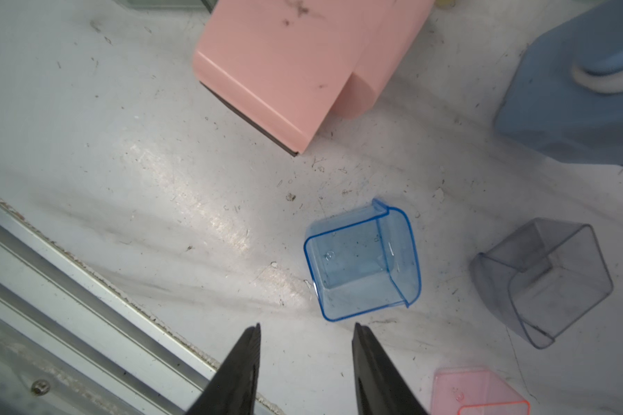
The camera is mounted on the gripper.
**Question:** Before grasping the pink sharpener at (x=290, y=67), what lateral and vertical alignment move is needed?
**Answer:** Left: 0.007 m, then up: 0.092 m

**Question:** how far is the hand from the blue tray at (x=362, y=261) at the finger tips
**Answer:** 0.072 m

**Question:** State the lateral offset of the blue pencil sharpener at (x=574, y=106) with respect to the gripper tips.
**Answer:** Right: 0.117 m

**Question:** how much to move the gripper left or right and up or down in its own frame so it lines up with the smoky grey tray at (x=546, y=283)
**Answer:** Right: 0.170 m, then down: 0.032 m

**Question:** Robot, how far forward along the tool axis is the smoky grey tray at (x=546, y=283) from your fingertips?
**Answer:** 0.065 m

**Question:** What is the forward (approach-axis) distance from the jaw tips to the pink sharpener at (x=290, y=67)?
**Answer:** 0.029 m

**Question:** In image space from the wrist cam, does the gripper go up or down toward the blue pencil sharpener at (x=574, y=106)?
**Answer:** Up

